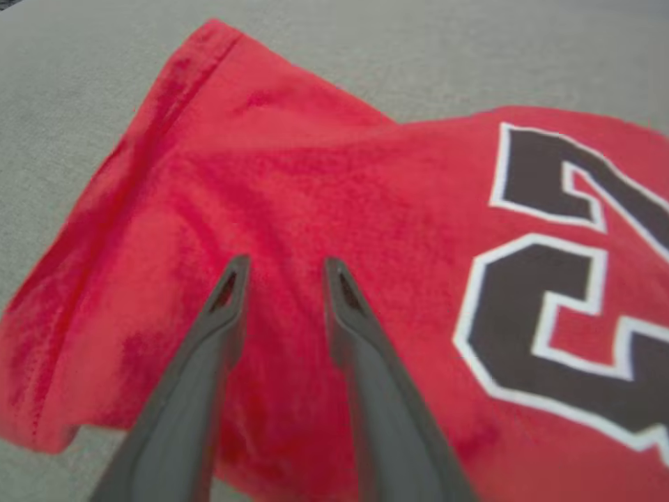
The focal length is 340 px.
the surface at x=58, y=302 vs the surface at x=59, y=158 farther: surface at x=59, y=158
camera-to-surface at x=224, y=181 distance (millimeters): 131
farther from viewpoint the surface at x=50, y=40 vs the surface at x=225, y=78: surface at x=50, y=40
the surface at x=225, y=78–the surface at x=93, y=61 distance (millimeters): 177
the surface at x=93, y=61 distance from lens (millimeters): 240
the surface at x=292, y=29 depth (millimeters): 249
